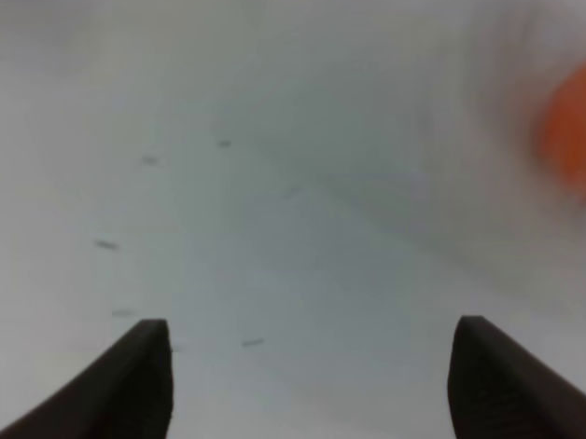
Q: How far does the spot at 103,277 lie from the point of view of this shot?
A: 177 millimetres
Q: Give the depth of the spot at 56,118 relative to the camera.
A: 170 millimetres
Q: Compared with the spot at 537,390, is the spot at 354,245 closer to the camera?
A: no
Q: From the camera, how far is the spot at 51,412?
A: 85 millimetres
